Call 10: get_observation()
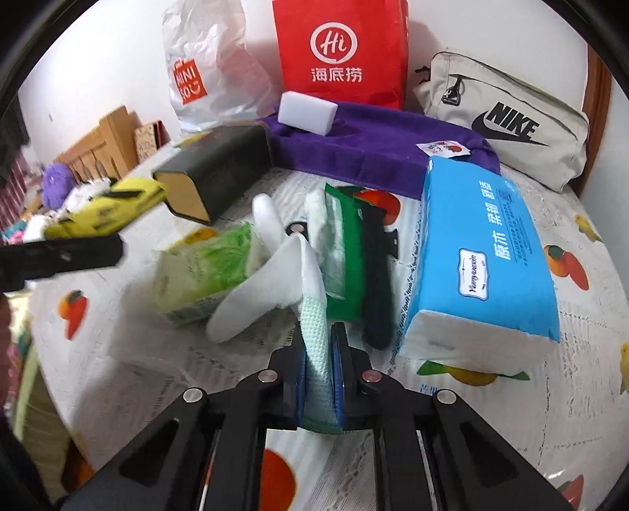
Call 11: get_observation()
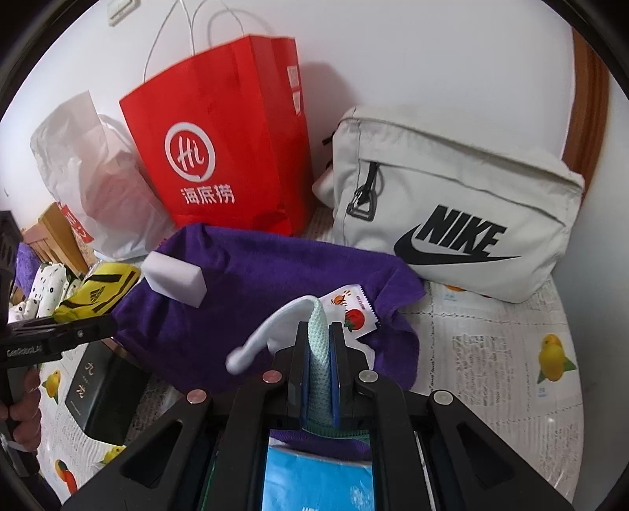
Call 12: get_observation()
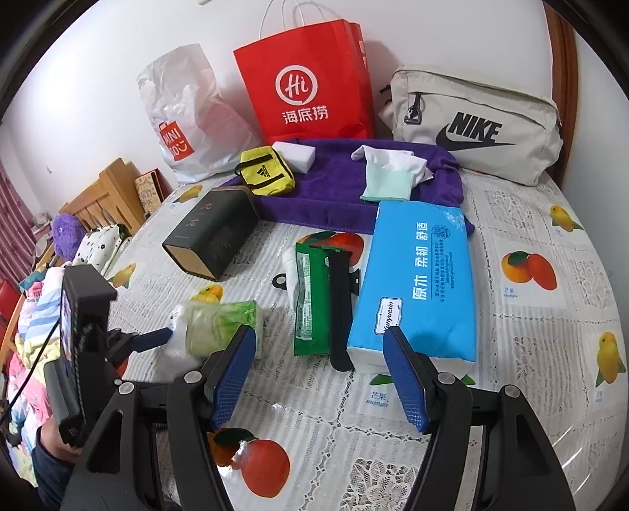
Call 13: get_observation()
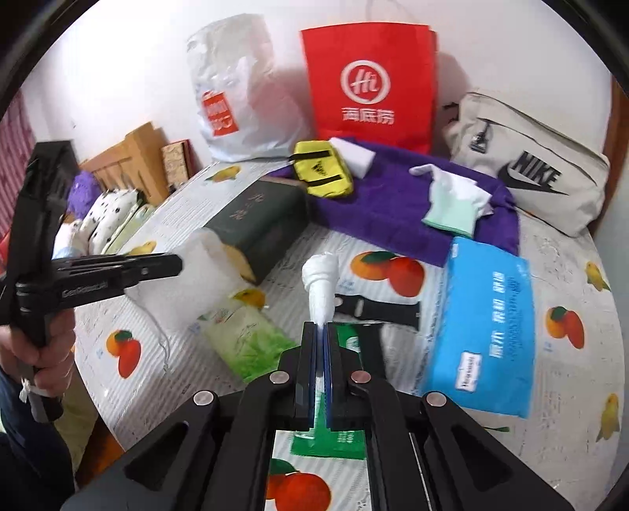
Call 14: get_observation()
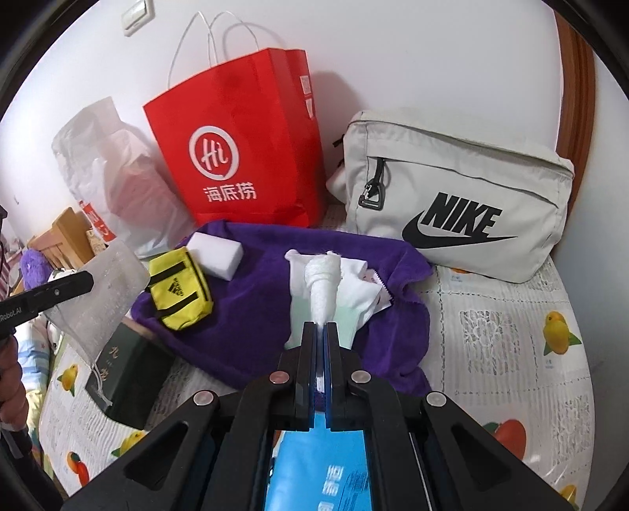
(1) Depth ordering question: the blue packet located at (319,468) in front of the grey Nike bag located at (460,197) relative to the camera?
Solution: yes
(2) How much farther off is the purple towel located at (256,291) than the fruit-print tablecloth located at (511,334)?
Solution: 0.098 m
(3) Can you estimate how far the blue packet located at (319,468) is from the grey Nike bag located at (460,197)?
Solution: 0.284 m
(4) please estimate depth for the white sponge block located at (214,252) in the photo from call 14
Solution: 0.311 m
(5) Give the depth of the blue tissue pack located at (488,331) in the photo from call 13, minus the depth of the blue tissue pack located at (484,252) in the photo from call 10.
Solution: 0.036 m
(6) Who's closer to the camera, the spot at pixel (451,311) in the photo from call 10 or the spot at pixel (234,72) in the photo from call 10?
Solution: the spot at pixel (451,311) in the photo from call 10
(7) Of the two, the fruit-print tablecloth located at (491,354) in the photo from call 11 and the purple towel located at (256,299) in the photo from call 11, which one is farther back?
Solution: the purple towel
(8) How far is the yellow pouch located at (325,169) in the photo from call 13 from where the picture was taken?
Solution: 0.342 m
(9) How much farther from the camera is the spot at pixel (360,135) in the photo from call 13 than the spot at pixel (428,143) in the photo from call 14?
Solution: 0.178 m
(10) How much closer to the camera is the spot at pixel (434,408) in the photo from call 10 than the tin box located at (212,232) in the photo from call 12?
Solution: 0.202 m
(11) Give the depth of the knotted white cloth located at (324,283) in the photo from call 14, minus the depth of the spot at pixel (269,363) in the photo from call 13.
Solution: -0.040 m
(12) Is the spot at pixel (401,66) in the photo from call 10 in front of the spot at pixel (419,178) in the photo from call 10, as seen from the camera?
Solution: no
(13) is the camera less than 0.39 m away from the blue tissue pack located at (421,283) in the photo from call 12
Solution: yes
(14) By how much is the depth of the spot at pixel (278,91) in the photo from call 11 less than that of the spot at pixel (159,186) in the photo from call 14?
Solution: 0.144 m
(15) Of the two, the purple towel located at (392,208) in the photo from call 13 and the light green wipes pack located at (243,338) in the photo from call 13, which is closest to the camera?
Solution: the light green wipes pack
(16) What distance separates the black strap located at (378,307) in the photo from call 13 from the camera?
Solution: 0.231 m
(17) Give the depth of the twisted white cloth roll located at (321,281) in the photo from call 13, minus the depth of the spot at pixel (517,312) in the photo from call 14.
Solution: -0.084 m
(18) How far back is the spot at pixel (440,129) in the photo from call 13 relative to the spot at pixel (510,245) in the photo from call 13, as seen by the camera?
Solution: 0.197 m
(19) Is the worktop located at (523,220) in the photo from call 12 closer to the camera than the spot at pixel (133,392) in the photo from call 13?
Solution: no
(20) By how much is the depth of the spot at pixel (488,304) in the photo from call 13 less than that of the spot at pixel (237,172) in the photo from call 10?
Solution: 0.071 m
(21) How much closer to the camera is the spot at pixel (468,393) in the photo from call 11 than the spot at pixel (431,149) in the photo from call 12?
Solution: 0.162 m
